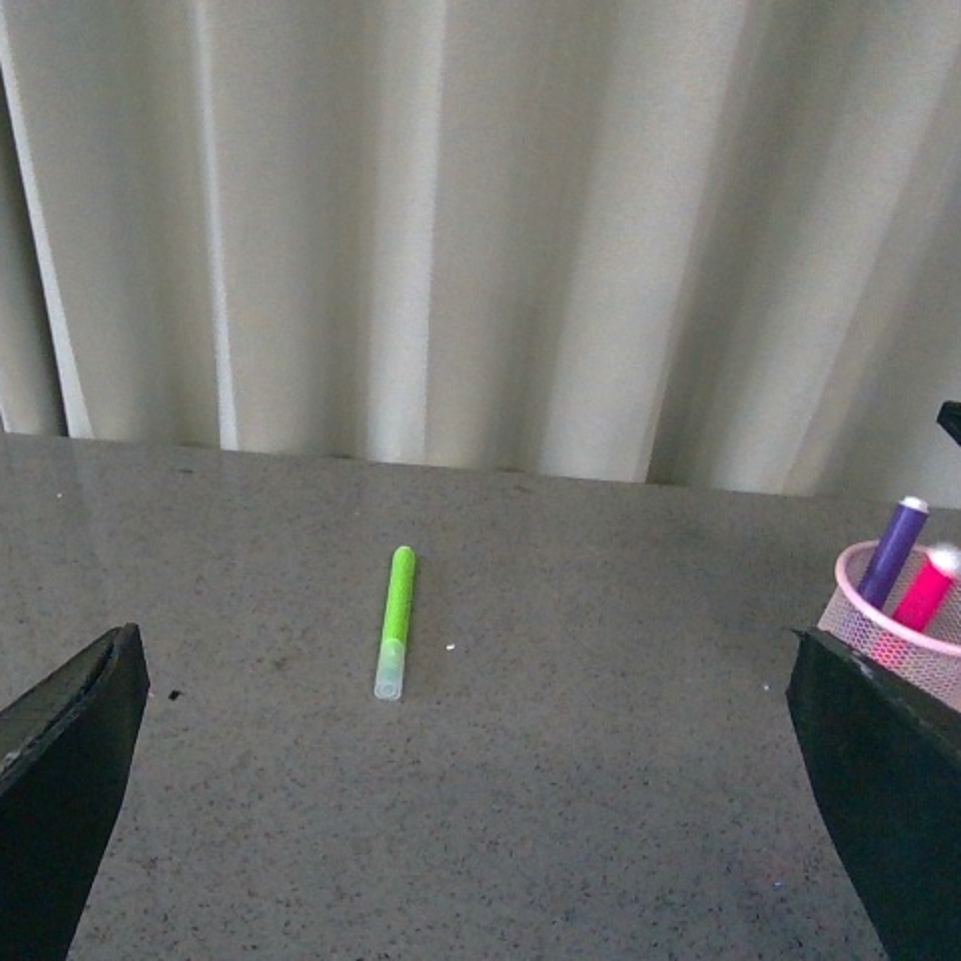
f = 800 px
To reach the purple pen at pixel (901, 531), the hand has to go right.
The purple pen at pixel (901, 531) sits 41.3 cm from the camera.
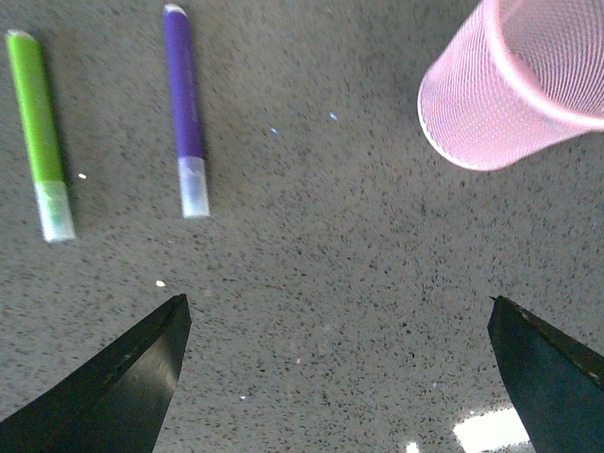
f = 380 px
To reach the purple pen at pixel (179, 47), the hand has to go left.
The purple pen at pixel (179, 47) sits 22.4 cm from the camera.
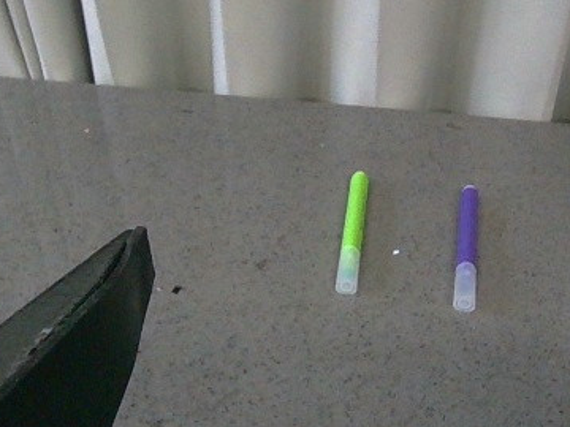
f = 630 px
To reach the purple pen at pixel (464, 283), the hand has to go right.
The purple pen at pixel (464, 283) sits 45.5 cm from the camera.
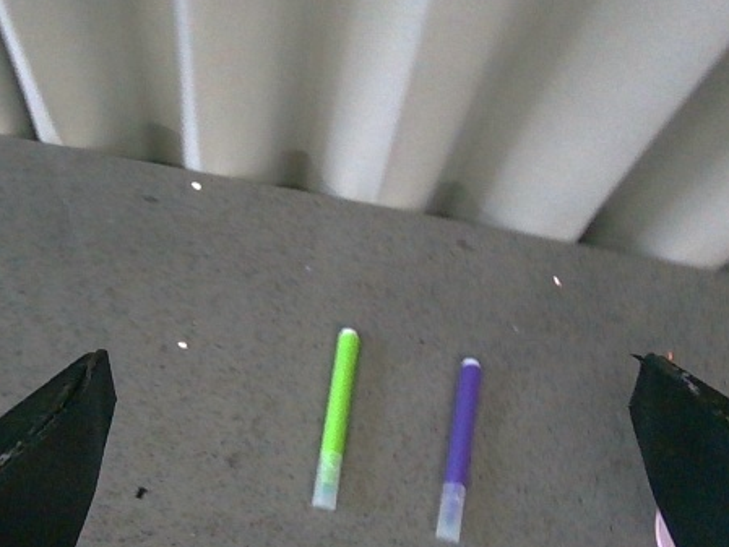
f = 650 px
To reach the purple pen at pixel (460, 448), the hand has to go right.
The purple pen at pixel (460, 448) sits 46.5 cm from the camera.
